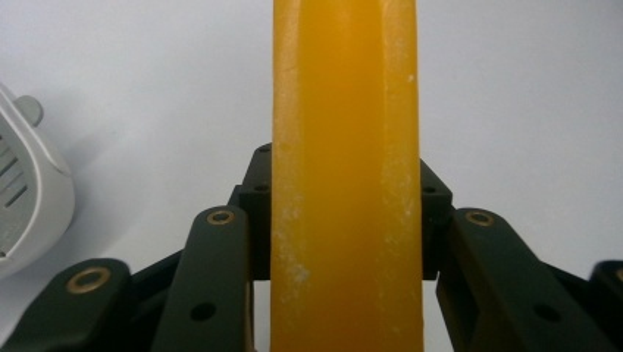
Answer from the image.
> Which one is deeper in the image, the white plastic gadget at (25, 194) or the flat orange sponge-like slab at (346, 176)?
The white plastic gadget is further.
> From where the camera stands, is the spot at pixel (350, 239) or the spot at pixel (188, 122) closer?
Going with the spot at pixel (350, 239).
> What depth would a depth sensor at the camera report for the spot at pixel (194, 257)? A rough figure will do.
About 64 mm.
> For this image, determine the depth of the spot at pixel (246, 210). A rough figure will do.
About 84 mm from the camera.
